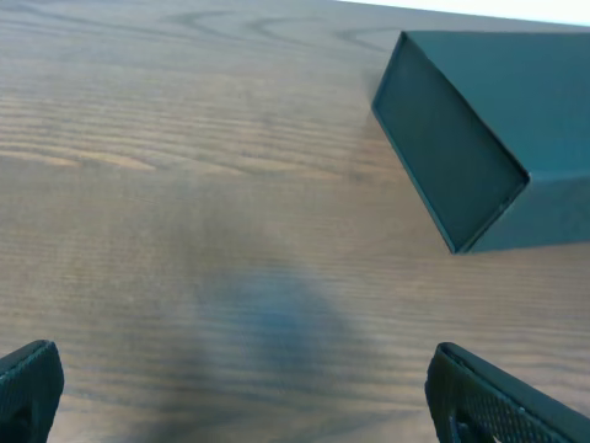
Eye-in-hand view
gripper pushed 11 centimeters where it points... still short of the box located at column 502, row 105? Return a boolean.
true
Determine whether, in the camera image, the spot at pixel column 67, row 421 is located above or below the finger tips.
below
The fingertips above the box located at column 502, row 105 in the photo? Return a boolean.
false
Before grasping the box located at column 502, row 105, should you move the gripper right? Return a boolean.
true
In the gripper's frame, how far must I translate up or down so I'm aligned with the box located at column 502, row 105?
2.5 centimeters up
